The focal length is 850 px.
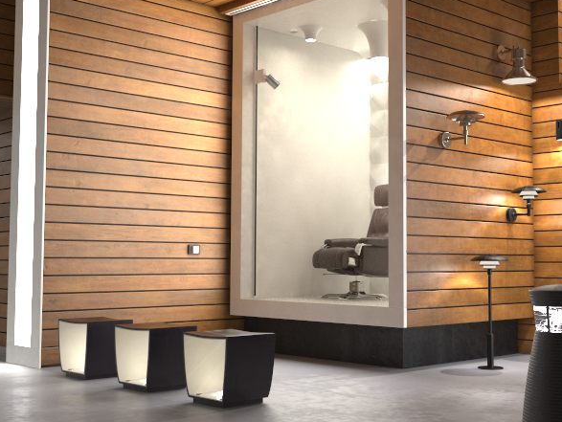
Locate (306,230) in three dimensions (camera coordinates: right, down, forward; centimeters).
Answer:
(25, 18, 799)

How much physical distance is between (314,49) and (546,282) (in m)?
3.09

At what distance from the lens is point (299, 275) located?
7.91 meters

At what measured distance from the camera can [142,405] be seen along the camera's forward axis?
4.76m

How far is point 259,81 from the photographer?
24.9ft

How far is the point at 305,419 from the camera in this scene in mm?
4296

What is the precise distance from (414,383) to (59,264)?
2834 millimetres

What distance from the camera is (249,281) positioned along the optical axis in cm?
752

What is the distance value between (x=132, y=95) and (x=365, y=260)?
240cm

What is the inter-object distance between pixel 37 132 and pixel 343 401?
328 cm

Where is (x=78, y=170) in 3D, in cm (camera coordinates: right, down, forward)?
(-156, -31, 668)

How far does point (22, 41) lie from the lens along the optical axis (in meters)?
6.86

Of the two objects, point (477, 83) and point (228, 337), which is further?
point (477, 83)

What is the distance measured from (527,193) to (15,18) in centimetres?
438

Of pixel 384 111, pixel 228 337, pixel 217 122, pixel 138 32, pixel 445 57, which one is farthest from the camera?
pixel 384 111

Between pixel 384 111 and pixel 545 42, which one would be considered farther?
pixel 384 111

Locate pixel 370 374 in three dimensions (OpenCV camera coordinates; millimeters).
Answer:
(630, 1156, 5970)

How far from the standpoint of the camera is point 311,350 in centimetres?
701

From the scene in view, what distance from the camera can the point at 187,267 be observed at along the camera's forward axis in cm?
730

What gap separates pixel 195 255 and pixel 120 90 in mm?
1538

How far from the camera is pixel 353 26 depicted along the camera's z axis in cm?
763

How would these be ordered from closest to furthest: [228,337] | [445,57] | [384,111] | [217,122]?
[228,337]
[445,57]
[217,122]
[384,111]

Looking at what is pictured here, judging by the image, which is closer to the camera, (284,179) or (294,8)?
(294,8)
